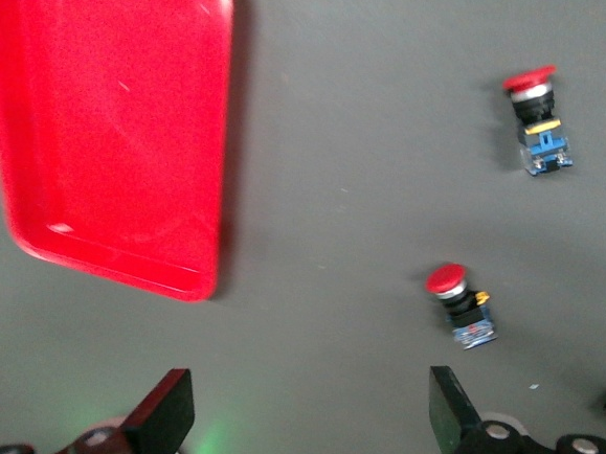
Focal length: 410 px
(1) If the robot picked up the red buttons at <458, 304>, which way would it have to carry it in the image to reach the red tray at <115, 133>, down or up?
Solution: up
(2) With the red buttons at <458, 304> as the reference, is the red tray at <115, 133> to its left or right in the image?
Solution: left
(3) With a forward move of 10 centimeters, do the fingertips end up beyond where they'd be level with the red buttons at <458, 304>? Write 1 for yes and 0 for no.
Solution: 0
